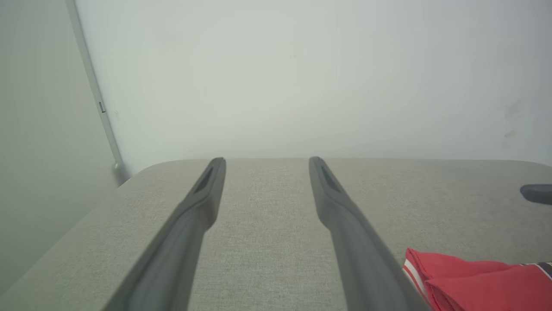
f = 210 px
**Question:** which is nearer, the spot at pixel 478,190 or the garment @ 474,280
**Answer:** the garment @ 474,280

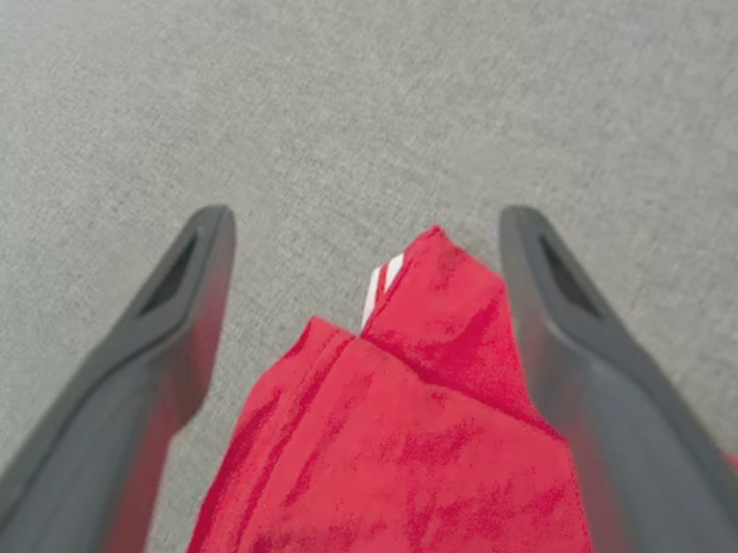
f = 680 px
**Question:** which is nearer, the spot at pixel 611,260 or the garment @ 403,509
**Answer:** the garment @ 403,509

